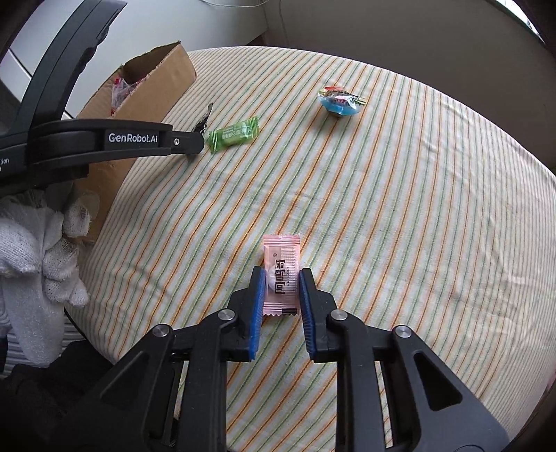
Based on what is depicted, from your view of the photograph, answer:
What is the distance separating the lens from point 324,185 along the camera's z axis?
0.15m

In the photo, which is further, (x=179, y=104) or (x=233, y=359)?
(x=179, y=104)

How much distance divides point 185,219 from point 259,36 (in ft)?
2.38

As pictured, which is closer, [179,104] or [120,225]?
[120,225]

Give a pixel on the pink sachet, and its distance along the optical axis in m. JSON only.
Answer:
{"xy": [280, 274], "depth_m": 0.120}

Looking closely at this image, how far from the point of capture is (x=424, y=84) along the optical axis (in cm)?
16.8

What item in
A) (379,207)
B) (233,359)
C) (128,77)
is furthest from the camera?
(128,77)

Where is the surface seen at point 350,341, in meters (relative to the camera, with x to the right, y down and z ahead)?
(0.024, 0.040, 0.060)

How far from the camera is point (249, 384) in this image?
0.11 meters

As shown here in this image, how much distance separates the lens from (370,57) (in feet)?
1.44

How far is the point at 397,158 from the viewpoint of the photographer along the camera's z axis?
0.14 m

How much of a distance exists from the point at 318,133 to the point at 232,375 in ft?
0.63

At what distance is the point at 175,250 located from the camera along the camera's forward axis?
0.15 meters

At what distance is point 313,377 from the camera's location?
0.10 m

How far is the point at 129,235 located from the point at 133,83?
0.983ft

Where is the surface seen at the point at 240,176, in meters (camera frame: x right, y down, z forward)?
(-0.030, -0.033, 0.161)

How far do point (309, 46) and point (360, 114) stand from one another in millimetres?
561

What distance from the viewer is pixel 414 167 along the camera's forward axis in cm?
14.0
